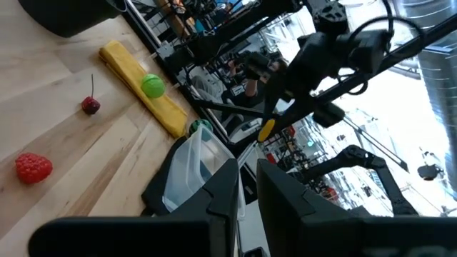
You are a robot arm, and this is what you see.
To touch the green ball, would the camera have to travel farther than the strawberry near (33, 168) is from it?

Yes

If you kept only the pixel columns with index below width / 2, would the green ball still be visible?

Yes

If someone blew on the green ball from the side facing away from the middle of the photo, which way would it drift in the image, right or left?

Right

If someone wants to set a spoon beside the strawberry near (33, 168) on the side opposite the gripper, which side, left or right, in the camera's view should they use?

Left

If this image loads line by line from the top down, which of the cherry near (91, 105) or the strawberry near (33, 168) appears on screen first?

The cherry

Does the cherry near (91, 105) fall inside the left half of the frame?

Yes

